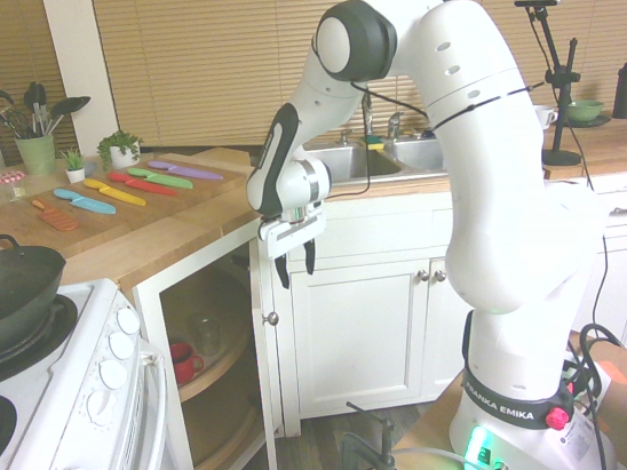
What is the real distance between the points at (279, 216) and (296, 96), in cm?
33.4
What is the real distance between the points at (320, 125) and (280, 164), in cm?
10.6
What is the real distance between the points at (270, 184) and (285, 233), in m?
0.217
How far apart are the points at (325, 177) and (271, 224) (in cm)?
17.7
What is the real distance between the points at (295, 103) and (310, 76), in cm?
5.8
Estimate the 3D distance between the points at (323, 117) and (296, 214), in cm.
31.6
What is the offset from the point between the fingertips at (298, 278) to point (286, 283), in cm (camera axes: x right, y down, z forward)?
-3.0, 0.5, -3.6
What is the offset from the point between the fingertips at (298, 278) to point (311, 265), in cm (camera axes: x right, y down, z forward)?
3.5, -3.0, 1.0
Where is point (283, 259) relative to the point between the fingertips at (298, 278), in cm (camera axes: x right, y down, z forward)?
-3.9, -5.6, -6.5
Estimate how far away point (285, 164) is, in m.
0.835
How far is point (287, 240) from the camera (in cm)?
105.6
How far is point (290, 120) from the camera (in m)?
0.778
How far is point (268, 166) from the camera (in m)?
0.854
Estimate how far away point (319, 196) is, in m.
0.941
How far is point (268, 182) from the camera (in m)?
0.865
